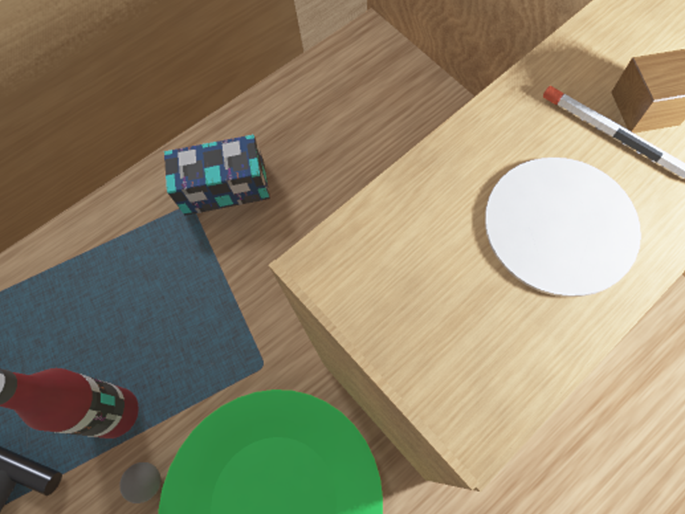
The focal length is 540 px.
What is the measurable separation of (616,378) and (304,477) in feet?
1.296

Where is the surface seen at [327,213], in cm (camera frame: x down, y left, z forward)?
(-6.1, 2.0, 75.9)

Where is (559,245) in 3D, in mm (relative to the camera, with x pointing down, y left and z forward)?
(-7, -139, 338)

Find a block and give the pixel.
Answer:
[657, 90]

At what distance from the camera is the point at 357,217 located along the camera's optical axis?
36.0 cm

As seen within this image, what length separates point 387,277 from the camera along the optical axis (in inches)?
13.50

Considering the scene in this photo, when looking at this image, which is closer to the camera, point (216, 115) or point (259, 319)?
point (259, 319)

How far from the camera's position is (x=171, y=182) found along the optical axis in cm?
71.2

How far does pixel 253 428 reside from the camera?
65.2 cm

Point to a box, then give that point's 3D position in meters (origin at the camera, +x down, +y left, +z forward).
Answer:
(216,175), at (-0.107, 0.164, 0.712)

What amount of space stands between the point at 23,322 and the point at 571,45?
72.3cm

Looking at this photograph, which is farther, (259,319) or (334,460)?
(259,319)

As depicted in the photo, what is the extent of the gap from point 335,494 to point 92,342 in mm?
365

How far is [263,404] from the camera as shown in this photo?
2.140 feet

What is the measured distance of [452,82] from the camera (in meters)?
0.828

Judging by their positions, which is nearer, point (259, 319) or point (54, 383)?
point (54, 383)

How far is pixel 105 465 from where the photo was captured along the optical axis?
0.658 metres

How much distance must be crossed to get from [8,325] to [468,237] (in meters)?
0.653

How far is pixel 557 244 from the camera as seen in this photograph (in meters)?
0.339

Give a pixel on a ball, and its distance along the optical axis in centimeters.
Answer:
[139, 482], 60.8 centimeters
